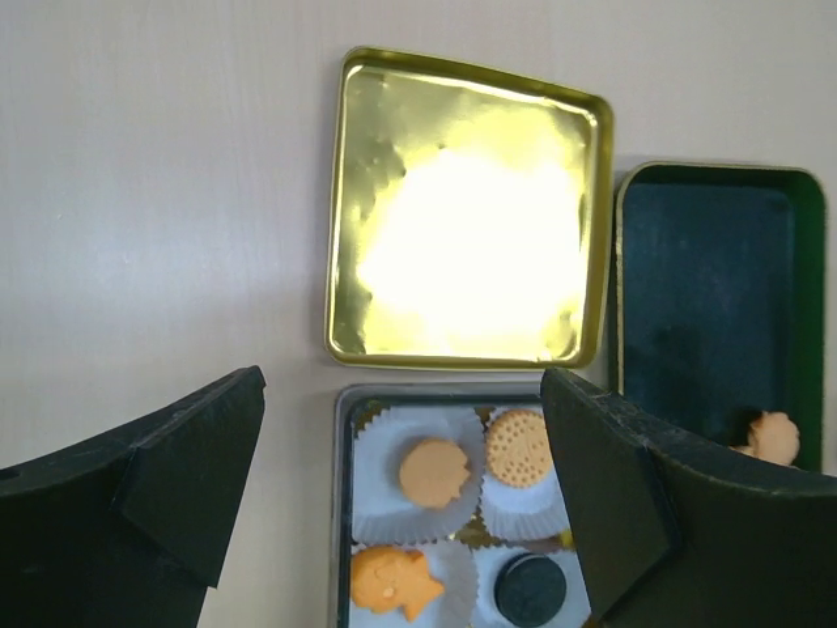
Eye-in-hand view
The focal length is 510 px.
how far do I still have to push forward to be even with the paper cup at pixel (x=385, y=517)
Approximately 0.6 in.
In this image, is the tan cookie at pixel (x=518, y=454) less than 3.2 in from the tips of the fingers?
No.
Is the gripper more to the left than the tray at pixel (x=468, y=254) is?
Yes.
I need to line up with the paper cup at pixel (x=385, y=517). How far sideways?
Left by 0.6 in.
Could you estimate how far the tray at pixel (x=468, y=254) is from the camera?
Approximately 12.3 in.
